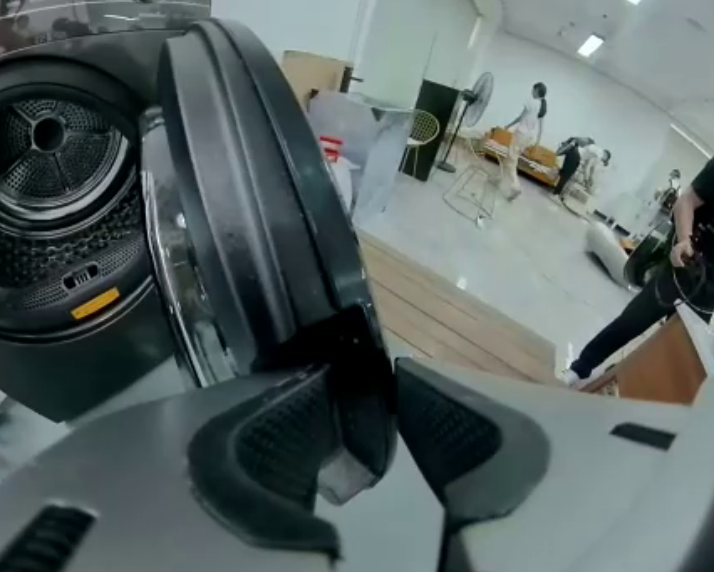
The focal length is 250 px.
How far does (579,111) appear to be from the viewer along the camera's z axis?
3.078m

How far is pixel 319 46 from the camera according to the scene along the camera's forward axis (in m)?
1.059

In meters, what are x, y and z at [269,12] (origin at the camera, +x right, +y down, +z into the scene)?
(-0.428, -1.243, 0.719)

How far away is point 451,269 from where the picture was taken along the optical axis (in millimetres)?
1608

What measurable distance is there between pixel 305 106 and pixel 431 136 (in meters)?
1.407

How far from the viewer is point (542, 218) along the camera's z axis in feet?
9.169

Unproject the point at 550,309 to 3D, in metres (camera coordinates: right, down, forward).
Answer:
(1.369, 0.215, 1.557)

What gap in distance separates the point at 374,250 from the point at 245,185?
1.299 meters

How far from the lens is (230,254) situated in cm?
8.1

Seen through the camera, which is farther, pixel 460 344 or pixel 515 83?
pixel 515 83

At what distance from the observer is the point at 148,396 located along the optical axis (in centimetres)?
55.7

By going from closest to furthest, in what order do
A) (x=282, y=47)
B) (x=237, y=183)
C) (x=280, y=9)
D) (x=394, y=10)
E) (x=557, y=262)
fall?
(x=237, y=183), (x=280, y=9), (x=282, y=47), (x=394, y=10), (x=557, y=262)

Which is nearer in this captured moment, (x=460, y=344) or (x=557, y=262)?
(x=460, y=344)

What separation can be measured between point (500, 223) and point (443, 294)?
64.88 inches

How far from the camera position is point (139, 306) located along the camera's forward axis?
1.418 feet

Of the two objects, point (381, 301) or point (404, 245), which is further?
point (404, 245)

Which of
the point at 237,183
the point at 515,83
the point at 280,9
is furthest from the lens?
the point at 515,83

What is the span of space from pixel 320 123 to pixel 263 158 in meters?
1.536

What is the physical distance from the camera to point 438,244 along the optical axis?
70.00 inches

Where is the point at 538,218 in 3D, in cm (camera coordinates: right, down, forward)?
(236.2, -78.9, 275.5)

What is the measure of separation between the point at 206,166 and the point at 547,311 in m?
2.025

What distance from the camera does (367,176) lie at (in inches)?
54.29

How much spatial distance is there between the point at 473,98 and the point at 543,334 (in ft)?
9.611
